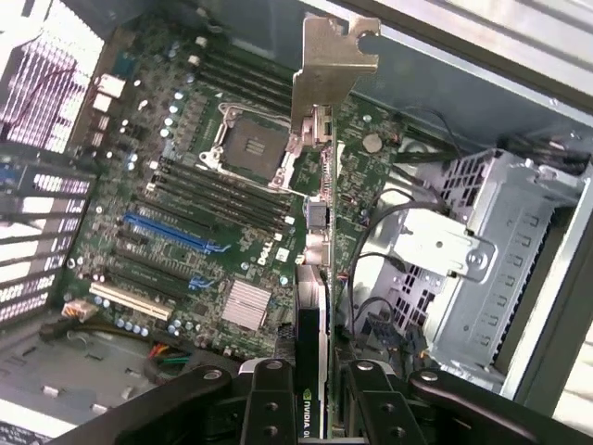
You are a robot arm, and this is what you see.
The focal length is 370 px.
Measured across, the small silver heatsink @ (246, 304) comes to 4.3 centimetres.
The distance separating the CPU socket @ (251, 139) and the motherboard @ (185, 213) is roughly 10.5 centimetres.
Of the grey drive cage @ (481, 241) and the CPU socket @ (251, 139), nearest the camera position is the grey drive cage.
